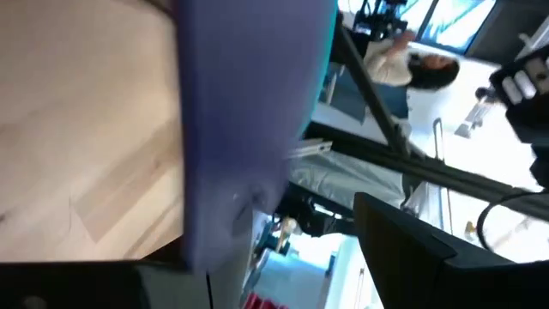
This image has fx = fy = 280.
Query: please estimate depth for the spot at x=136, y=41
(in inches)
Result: 5.3 inches
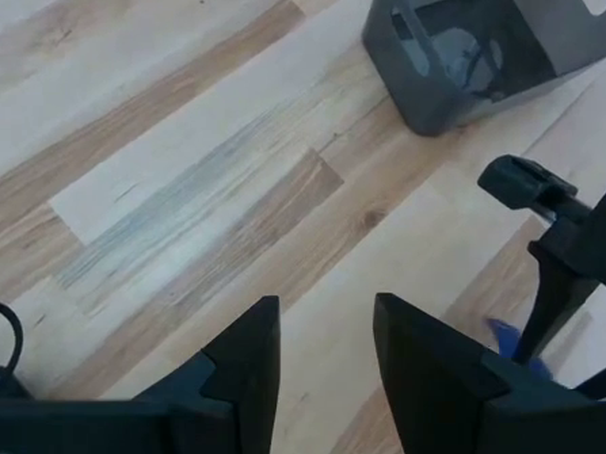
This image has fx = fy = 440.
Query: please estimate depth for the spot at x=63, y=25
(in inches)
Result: 13.5 inches
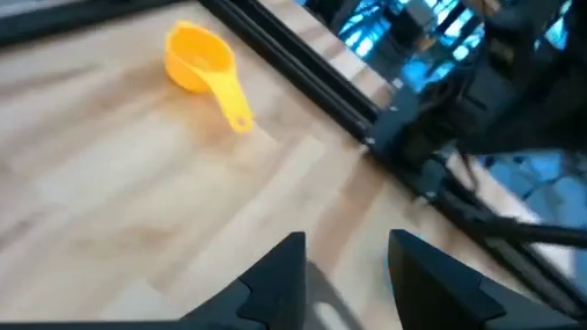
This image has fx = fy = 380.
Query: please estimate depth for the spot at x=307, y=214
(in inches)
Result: 16.0 inches
